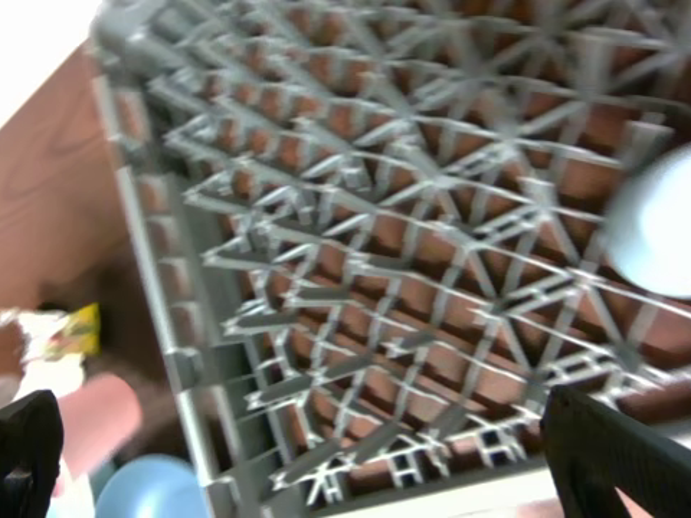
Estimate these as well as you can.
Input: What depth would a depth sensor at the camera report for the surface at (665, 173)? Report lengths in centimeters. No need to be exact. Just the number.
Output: 21
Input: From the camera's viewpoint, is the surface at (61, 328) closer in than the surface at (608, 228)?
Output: Nope.
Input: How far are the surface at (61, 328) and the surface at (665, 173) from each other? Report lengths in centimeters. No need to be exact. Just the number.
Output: 57
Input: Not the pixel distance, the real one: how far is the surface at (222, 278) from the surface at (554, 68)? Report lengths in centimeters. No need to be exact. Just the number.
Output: 30
